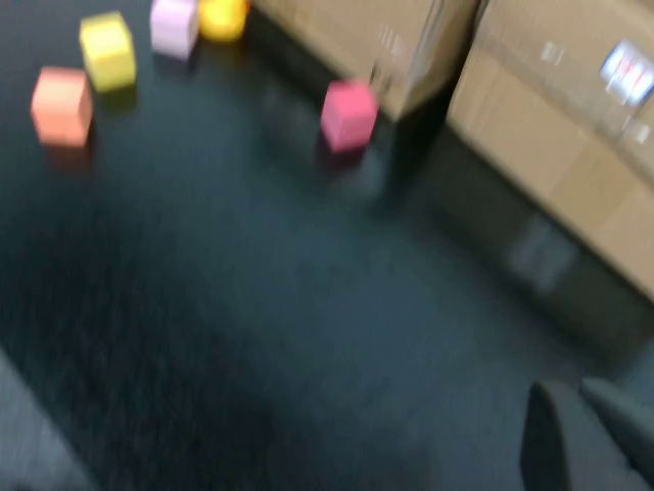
[request] What distance separates point (285, 306) from point (626, 78), in meters? No need to be exact. Tell me briefly.
[reply] Around 0.30 m.
[request] What distance separates point (300, 225) from point (208, 207), in meters? No need to be exact. Tell me briefly.
[reply] Around 0.08 m.
[request] What distance separates point (300, 362) from point (506, 218), in meters? No need to be exact. Tell me briefly.
[reply] Around 0.24 m.
[request] If I'm looking through this camera, how far away is point (544, 86), in meters? No need to be exact. Answer in a sentence.
[reply] The depth is 0.51 m.
[request] depth from camera for point (506, 218)
Use meters. No need to be exact. Tell me briefly.
[reply] 0.56 m from the camera.
[request] distance from camera to point (300, 362), in meters? No need to be exact. Answer in a sentence.
[reply] I'd estimate 0.45 m.
